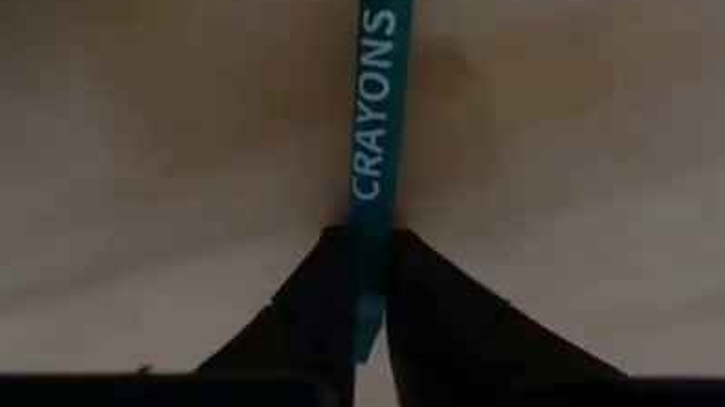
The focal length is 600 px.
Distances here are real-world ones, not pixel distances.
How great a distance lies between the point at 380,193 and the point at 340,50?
0.024 m

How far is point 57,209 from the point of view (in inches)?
4.11

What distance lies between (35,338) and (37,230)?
0.090 ft

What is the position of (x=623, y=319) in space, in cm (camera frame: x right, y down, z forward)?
(5.0, 2.2, 12.0)

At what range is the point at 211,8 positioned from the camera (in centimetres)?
8.7

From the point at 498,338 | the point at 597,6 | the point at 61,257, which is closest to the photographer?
the point at 498,338

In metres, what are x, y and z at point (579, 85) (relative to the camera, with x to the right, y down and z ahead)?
(0.034, -0.019, 0.095)

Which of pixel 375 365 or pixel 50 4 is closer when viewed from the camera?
pixel 50 4

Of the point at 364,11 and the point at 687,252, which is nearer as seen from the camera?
the point at 364,11

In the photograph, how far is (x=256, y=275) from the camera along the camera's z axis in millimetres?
113

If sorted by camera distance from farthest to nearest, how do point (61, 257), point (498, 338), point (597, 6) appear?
point (61, 257) > point (597, 6) > point (498, 338)

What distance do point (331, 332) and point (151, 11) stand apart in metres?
0.055

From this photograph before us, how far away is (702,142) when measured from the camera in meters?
0.101

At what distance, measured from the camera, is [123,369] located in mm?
125

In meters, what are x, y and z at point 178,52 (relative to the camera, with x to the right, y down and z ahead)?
(-0.029, -0.024, 0.090)

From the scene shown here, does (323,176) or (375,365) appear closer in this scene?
(323,176)

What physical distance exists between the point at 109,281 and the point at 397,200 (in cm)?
5.8

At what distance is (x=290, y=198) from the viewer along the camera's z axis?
0.104 meters

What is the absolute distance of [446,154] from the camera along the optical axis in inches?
3.98

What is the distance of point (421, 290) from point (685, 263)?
0.197ft

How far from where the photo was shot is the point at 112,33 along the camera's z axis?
8.9 centimetres

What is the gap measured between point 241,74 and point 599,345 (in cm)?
8.8

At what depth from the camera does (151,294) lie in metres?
0.115
